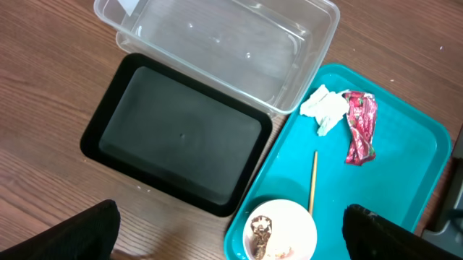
Question: Starting from the centre of the picture, which direction leads away from the red wrapper, left or right?
Answer: Left.

Question: Pulling the red wrapper to centre it in the picture: is the trailing edge its right or left side?
Answer: Right.

